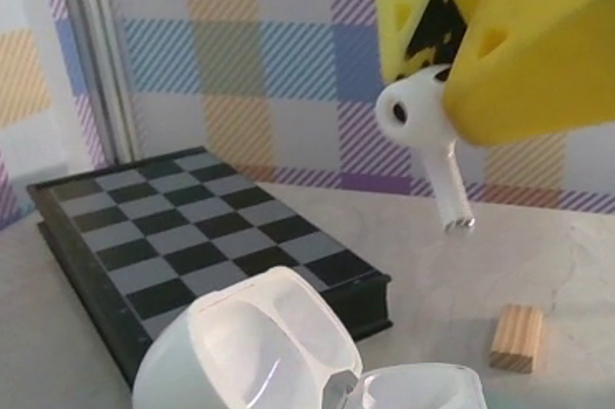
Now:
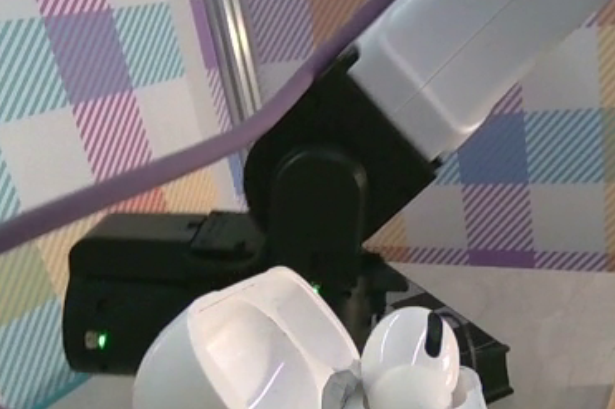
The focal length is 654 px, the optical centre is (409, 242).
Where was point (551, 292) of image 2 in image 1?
[430, 221]
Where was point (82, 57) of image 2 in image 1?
out of view
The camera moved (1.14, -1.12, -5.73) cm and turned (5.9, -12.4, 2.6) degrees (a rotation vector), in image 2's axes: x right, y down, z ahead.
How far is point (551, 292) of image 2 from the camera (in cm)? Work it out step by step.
In image 1: (430, 221)
Lens distortion: small
With the camera's turn undone = (430, 221) rotated by (-5.9, 12.4, -2.6) degrees = (576, 285)
Shift in x = 576 − 551 = 25 px
Pixels from centre = 576 − 409 = 167 px
Depth = (focal length × move right − pixels from centre × move ahead) / shift = (654 × 1.14 − 167 × (-5.73)) / 25 = (745.56 − (-956.91)) / 25 = 1702.47 / 25 = 68.1 cm
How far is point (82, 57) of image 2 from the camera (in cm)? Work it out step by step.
In image 1: out of view, so can't triangulate
Depth by eye ≈ 68.1 cm
